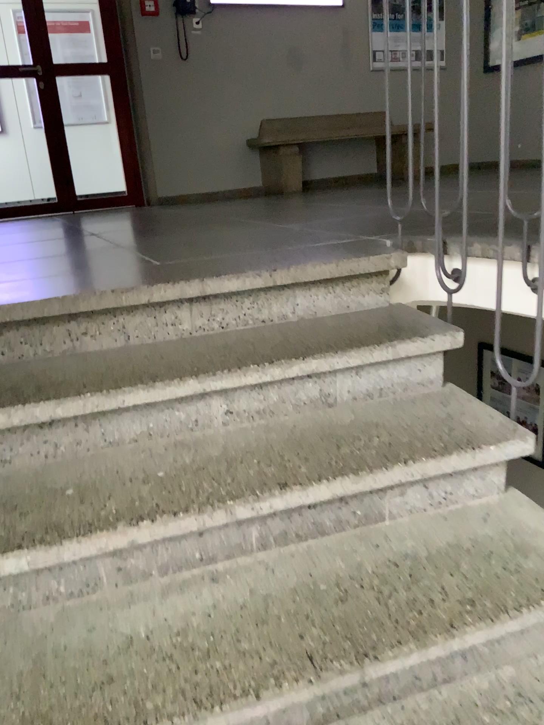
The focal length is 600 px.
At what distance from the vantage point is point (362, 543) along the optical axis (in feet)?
4.22

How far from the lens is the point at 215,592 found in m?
1.18

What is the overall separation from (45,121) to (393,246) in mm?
3603

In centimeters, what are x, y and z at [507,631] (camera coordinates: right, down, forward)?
(42, 49, 107)

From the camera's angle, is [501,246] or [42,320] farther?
[42,320]

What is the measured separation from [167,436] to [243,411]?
0.64 feet

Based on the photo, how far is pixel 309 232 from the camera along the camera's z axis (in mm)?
2359

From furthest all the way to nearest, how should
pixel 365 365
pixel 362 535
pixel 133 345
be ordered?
pixel 133 345 → pixel 365 365 → pixel 362 535

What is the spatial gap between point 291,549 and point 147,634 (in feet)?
1.11

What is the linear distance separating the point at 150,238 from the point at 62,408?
146 cm

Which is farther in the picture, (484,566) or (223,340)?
(223,340)

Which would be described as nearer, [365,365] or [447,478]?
[447,478]

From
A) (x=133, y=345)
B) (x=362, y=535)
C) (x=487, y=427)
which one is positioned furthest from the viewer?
(x=133, y=345)

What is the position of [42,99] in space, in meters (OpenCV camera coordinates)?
(-1.72, -1.93, 4.55)

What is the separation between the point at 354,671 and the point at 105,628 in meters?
0.45

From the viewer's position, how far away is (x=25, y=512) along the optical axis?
1.20 meters

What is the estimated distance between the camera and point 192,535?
1.21m

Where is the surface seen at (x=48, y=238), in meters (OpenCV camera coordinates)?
(-1.11, -0.58, 3.02)

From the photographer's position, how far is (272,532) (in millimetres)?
1266

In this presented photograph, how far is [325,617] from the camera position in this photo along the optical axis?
110 cm

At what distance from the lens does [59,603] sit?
1175 mm

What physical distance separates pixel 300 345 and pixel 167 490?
56cm

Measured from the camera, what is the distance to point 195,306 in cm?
170
